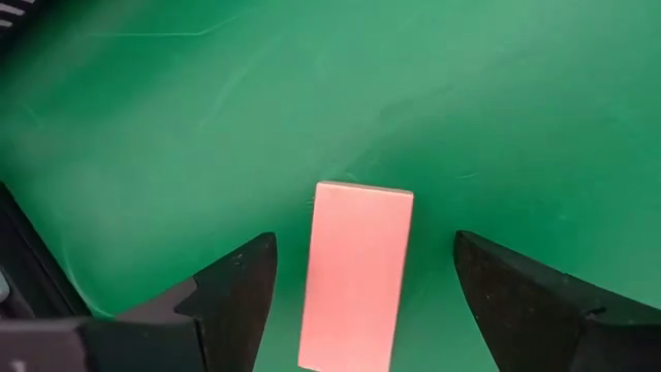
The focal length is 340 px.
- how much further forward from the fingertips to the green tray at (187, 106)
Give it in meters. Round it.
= 0.03
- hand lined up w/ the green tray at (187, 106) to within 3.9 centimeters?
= no
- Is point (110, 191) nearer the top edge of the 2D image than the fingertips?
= yes
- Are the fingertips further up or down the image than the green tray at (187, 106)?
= down
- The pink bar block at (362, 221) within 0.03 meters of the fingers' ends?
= yes
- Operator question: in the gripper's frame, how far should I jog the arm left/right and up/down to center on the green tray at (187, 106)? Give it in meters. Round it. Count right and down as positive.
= [-0.07, -0.04]
